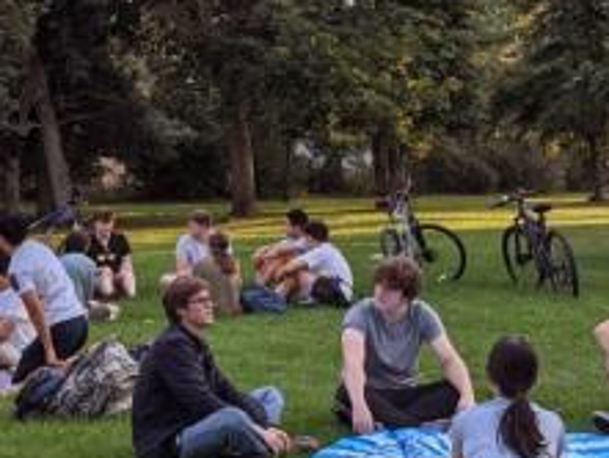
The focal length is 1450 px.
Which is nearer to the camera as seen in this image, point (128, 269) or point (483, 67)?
point (128, 269)

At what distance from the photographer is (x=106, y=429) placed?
28.1 feet

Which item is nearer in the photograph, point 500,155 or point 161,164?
point 161,164

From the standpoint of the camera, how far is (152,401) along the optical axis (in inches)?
299

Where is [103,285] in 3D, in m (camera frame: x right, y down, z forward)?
(-2.25, 0.63, 16.15)

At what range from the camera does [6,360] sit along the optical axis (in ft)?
35.6

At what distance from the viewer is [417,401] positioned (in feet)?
27.9

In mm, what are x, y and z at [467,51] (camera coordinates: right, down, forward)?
(4417, -4828, 39412)

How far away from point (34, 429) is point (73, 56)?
26.3m

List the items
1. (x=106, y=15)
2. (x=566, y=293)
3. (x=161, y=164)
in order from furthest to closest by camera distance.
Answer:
1. (x=161, y=164)
2. (x=106, y=15)
3. (x=566, y=293)

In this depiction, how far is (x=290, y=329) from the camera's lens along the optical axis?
13346mm

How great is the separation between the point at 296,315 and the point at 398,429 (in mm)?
6127

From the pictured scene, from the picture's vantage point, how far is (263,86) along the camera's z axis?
33.1m

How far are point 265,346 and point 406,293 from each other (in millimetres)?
4114

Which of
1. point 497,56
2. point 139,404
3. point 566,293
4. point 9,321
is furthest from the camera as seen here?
point 497,56

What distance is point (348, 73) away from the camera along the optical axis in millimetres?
32249

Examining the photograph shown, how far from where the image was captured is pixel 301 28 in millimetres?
31508

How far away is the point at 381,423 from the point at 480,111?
34060 mm

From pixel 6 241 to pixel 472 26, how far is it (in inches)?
1235

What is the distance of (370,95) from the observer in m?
33.2

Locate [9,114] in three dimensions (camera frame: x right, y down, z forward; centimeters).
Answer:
(-690, -267, 3386)

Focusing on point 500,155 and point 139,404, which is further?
point 500,155

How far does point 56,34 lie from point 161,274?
1601 cm
